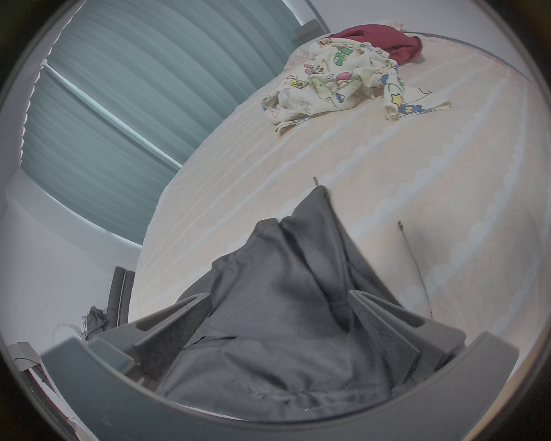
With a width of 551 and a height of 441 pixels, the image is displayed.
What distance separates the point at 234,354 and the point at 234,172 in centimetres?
35.2

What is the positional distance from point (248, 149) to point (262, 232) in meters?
0.28

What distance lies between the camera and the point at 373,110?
177 mm

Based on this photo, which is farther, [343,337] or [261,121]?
[261,121]

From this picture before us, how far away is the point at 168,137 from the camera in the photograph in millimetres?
1107

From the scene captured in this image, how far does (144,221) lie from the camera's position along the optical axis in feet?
5.39

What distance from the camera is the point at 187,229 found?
377 millimetres

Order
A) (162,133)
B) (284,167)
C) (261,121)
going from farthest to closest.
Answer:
(162,133)
(261,121)
(284,167)

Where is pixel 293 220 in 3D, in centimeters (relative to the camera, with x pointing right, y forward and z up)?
(2.1, 16.5, 0.0)

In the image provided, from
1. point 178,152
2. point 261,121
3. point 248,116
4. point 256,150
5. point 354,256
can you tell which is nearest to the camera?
point 354,256

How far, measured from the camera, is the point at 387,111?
14.1 centimetres

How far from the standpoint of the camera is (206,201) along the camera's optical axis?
1.234ft

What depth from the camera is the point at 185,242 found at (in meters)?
0.35

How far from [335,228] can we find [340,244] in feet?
0.06

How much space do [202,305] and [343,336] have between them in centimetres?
10.5

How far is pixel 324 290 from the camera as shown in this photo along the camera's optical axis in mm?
117

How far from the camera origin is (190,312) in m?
0.07

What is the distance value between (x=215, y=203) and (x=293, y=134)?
0.755 ft

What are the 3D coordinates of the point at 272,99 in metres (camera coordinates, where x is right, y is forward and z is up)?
(-0.006, 0.293, 0.287)

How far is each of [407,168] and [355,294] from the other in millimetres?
143

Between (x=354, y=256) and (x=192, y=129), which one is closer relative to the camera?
(x=354, y=256)

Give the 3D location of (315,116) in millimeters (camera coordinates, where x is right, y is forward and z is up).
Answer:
(83, 260, 211)

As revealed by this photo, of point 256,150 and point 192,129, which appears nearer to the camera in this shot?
point 256,150
